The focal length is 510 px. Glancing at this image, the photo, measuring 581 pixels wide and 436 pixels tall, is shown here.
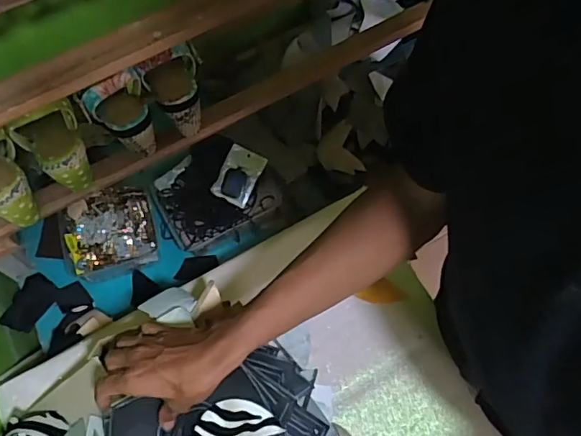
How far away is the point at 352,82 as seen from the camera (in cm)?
104.9

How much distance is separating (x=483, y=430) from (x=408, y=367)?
4.64 inches

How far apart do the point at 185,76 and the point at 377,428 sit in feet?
1.76

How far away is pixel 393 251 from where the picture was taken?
1.648 ft

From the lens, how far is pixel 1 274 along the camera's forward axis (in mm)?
896

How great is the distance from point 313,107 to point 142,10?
377 mm

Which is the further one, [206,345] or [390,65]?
[390,65]

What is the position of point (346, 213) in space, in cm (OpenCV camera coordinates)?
(5.6, -0.5, 51.0)

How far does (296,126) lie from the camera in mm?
1070

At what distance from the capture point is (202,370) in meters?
0.48

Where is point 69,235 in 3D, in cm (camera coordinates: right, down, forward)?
(-38.2, 3.1, 86.1)

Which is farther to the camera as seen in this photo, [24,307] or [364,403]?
[24,307]

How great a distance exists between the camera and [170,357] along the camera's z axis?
0.49 m

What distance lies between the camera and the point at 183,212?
0.90 metres

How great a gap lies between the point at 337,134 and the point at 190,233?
0.34m

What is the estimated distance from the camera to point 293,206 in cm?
90.8

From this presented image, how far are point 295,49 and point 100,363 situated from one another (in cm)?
74.8

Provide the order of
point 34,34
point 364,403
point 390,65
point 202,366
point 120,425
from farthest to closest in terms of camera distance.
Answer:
point 390,65 → point 34,34 → point 364,403 → point 120,425 → point 202,366

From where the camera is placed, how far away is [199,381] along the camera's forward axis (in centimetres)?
47.8

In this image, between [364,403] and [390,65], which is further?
[390,65]

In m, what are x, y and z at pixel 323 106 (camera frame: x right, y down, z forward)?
(0.067, -0.223, 1.033)

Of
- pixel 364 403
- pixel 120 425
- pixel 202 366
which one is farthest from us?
pixel 364 403

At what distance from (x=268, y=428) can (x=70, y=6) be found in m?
0.72
